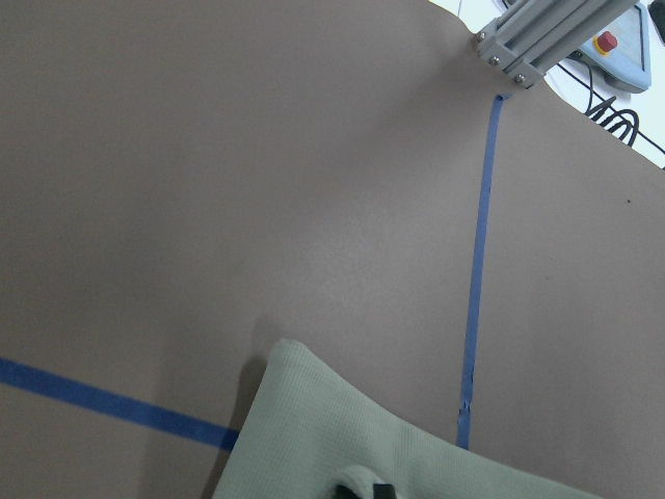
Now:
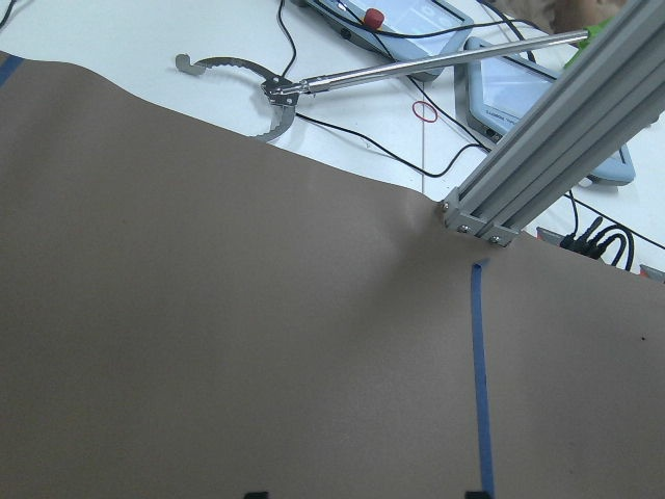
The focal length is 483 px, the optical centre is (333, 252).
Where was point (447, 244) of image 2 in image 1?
[476, 73]
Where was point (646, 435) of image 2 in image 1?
[615, 270]
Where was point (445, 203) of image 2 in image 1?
[481, 33]
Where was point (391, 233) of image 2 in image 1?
[427, 48]
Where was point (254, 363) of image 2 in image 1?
[295, 115]
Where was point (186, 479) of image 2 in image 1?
[231, 185]
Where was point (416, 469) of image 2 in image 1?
[421, 234]
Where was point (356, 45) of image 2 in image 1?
out of view
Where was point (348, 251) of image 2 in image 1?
[387, 51]
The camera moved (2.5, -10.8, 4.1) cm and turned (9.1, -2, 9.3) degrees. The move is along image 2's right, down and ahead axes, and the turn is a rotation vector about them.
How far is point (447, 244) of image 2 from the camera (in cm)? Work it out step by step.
Match in image 1: (476, 73)
Lens distortion: small
Corrected for the turn = (476, 73) rotated by (-9.1, 2, -9.3) degrees = (463, 134)
Disparity in y = 134 - 244 = -110 px
Pixels from centre = 134 - 252 = -118 px
Depth = (focal length * move down - pixels from centre * move ahead) / disparity = (483 * (-10.8) - (-118) * 4.1) / (-110) = (-5216.4 - (-483.8)) / (-110) = -4732.6 / (-110) = 43.0 cm
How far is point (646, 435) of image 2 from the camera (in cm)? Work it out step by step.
Match in image 1: (615, 270)
Lens distortion: small
Corrected for the turn = (615, 270) rotated by (-9.1, 2, -9.3) degrees = (647, 300)
Disparity in y = 300 - 435 = -135 px
Pixels from centre = 300 - 252 = 48 px
Depth = (focal length * move down - pixels from centre * move ahead) / disparity = (483 * (-10.8) - 48 * 4.1) / (-135) = (-5216.4 - 196.8) / (-135) = -5413.2 / (-135) = 40.1 cm
